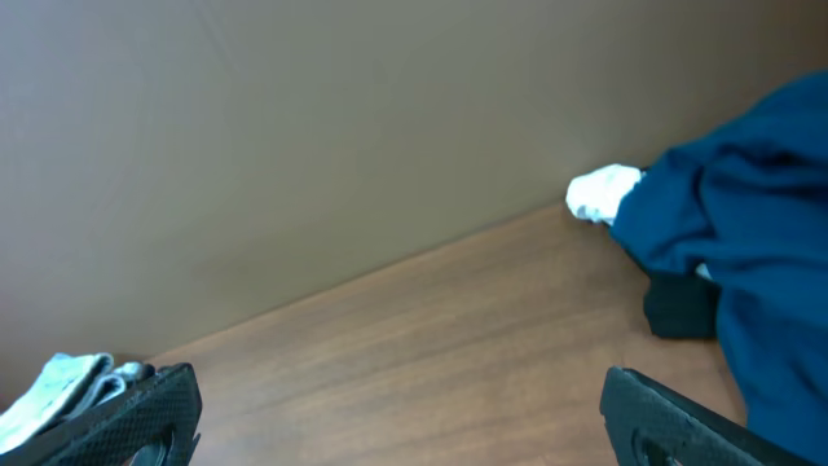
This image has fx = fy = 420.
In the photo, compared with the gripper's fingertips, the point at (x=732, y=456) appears lower.
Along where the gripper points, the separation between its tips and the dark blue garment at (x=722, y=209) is 23.7 cm.
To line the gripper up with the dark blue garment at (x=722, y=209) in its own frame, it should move 24.6 cm to the right and 4.9 cm down.
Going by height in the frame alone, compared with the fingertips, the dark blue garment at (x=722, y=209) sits higher.
